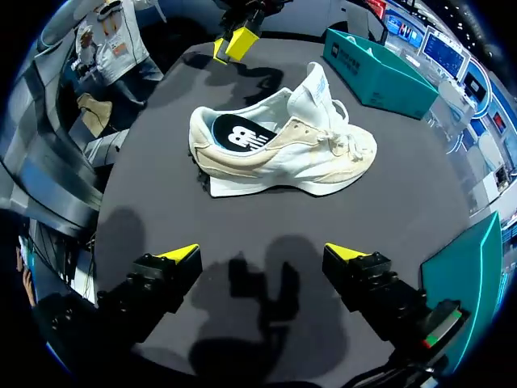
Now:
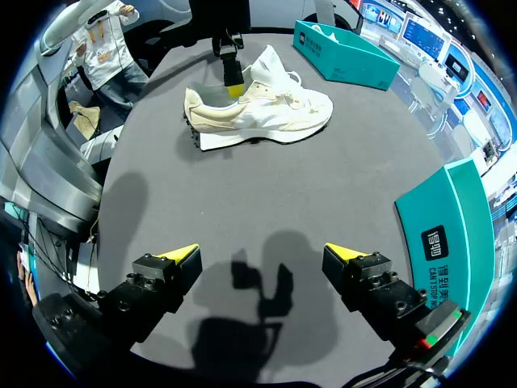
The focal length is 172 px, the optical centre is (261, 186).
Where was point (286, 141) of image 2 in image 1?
[319, 194]
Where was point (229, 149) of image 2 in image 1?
[246, 199]
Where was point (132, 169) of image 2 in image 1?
[129, 202]
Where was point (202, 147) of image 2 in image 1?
[212, 193]
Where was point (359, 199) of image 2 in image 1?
hidden
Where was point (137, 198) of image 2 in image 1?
[135, 242]
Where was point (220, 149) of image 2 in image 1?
[235, 198]
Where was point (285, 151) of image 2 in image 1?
[317, 207]
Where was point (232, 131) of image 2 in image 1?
[253, 179]
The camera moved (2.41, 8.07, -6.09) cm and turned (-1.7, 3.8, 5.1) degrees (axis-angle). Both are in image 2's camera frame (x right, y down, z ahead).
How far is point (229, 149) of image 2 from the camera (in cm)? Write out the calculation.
Same point in image 1: (246, 199)
Lens distortion: small
With the camera's turn undone = (246, 199) rotated by (1.7, -3.8, -5.1) degrees = (235, 196)
Disparity in y = 196 - 149 = 47 px
Pixels from centre = 196 - 186 = 10 px
Depth = (focal length · move down - pixels from centre · move ahead) / disparity = (172 · 8.07 - 10 · (-6.09)) / 47 = (1388.04 - (-60.9)) / 47 = 1448.94 / 47 = 30.8 cm
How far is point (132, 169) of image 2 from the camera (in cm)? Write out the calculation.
Same point in image 1: (129, 202)
Lens distortion: too large to triangulate
Depth ≈ 28.7 cm
